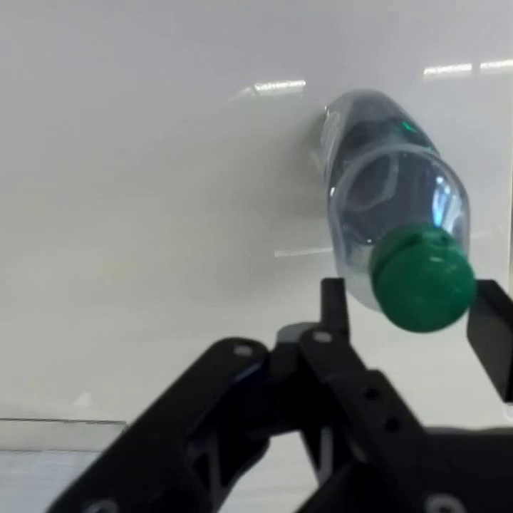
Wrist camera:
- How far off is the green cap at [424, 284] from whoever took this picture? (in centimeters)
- 15.0 cm
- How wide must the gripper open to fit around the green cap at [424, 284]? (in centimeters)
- 2.8 cm
